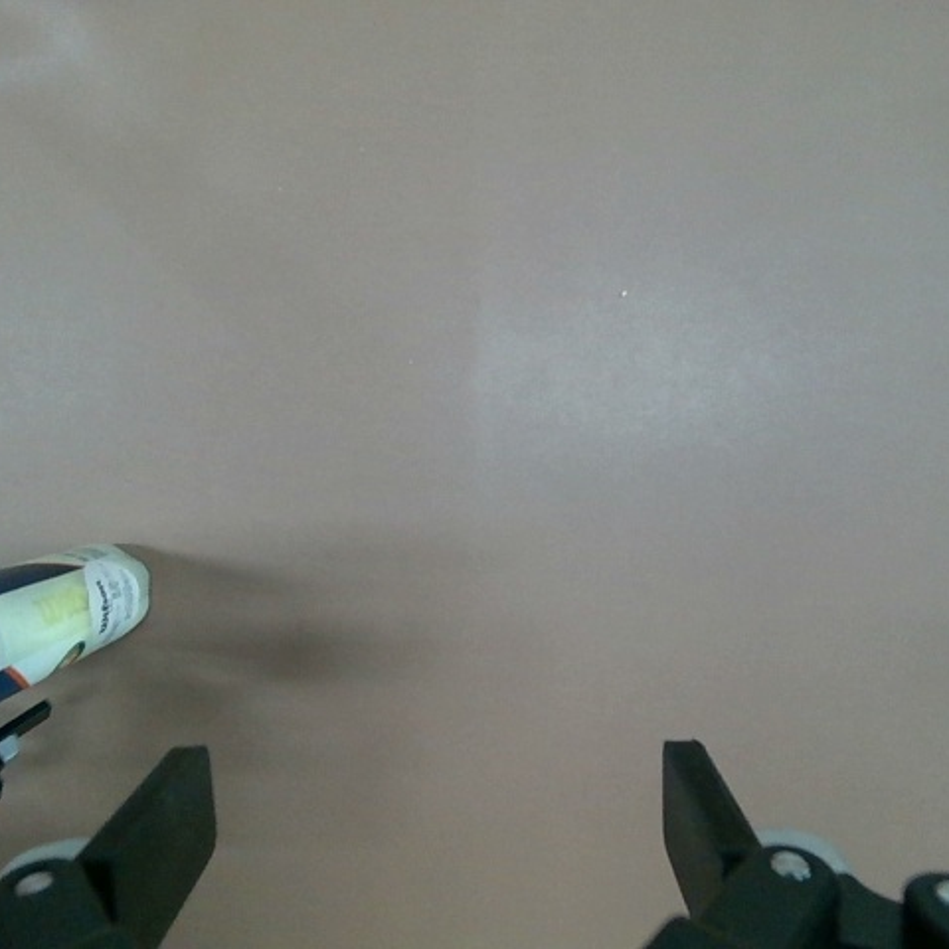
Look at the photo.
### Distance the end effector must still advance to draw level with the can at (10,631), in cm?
Around 23.3 centimetres.

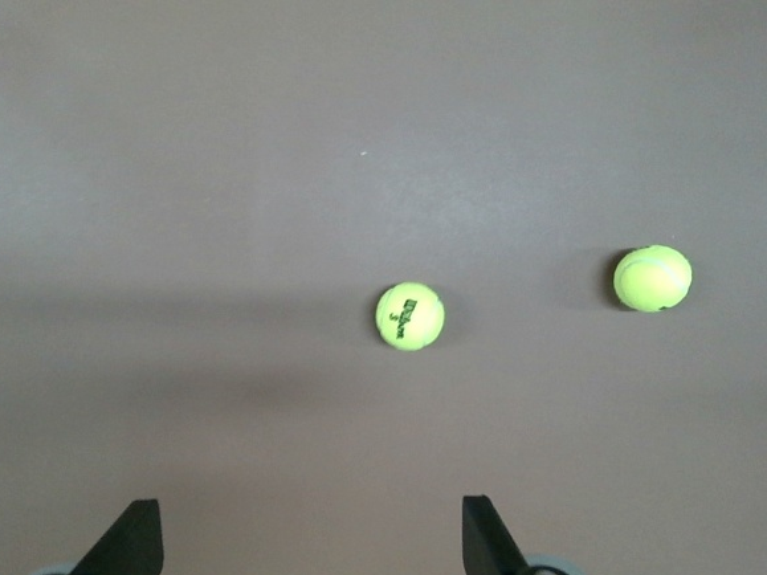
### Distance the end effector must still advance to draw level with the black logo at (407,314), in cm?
Around 33.9 centimetres.

